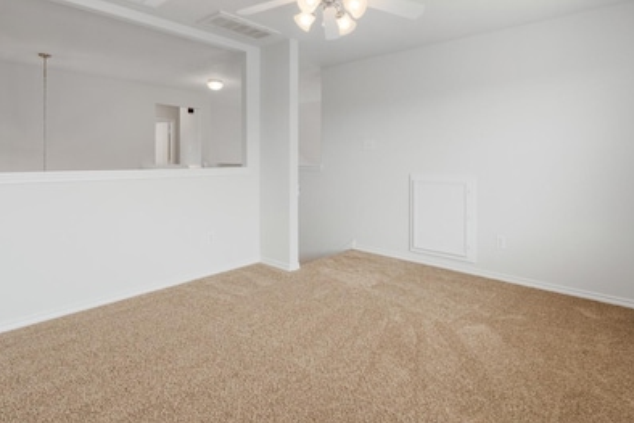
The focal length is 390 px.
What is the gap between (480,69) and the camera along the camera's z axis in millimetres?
3566

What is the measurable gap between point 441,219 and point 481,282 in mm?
740

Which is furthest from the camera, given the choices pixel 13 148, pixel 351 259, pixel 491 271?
pixel 13 148

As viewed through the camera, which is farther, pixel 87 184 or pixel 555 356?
pixel 87 184

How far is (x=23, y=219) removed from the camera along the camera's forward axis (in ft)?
9.73

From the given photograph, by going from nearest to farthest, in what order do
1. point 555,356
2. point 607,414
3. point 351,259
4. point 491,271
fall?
point 607,414, point 555,356, point 491,271, point 351,259

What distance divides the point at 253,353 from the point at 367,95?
3219 millimetres

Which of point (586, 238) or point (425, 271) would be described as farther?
point (425, 271)

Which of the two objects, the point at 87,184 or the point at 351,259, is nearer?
the point at 87,184

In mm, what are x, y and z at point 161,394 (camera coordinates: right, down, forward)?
(-746, 876, 2122)

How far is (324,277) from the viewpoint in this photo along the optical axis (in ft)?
12.7

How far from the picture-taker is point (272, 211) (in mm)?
4264

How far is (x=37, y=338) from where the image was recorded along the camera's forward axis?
110 inches

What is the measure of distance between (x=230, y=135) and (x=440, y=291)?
6140mm

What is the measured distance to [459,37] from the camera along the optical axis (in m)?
3.64

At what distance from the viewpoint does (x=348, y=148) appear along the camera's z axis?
4.89 meters

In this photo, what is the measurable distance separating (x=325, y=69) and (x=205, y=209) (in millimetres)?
2425

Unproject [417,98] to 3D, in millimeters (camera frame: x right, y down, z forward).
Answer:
(1119, -1253, 4098)

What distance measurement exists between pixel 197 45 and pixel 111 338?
3006mm

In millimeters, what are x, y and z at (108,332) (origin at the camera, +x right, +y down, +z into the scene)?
(-1368, 772, 2854)

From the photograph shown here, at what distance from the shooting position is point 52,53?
4685 mm

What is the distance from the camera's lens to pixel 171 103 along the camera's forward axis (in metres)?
6.98

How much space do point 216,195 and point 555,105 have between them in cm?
329
